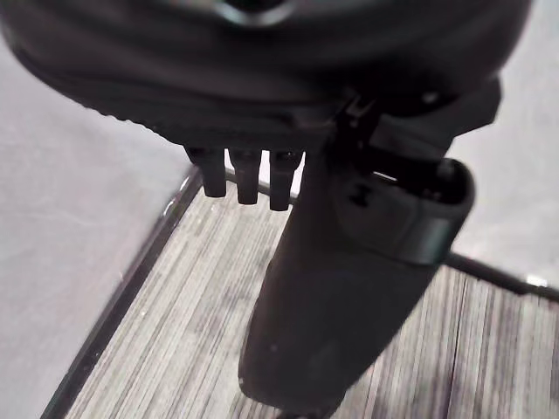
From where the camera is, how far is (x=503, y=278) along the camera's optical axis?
612mm

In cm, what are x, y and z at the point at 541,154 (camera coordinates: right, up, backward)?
(33.4, 8.2, -33.5)

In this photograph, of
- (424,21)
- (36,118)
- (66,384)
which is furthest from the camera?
(66,384)

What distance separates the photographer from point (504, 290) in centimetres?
61.1

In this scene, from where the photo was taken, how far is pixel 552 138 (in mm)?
311

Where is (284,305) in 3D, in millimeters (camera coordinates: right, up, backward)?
(1, -23, -72)

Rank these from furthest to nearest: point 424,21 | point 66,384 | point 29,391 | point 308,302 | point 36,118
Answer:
point 66,384
point 29,391
point 36,118
point 308,302
point 424,21

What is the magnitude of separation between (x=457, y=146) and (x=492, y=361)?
18.84 inches

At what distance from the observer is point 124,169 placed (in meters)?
0.446

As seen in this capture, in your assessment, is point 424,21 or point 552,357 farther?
point 552,357

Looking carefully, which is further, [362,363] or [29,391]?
[29,391]

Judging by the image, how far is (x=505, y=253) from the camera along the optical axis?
0.546 m

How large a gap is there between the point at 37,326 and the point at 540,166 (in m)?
0.736

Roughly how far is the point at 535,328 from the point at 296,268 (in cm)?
79.0

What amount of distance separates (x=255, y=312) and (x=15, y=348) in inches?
18.54

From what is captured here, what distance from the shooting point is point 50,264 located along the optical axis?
0.372m

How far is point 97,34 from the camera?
1.47 inches

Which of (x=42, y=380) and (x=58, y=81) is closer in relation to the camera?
(x=58, y=81)

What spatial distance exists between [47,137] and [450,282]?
783 mm

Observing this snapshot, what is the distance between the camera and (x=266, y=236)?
0.685 meters

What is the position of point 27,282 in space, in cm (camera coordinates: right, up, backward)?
(-33.3, -8.4, -34.7)

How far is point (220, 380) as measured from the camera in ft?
1.782

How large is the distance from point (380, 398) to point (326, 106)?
24.95 inches
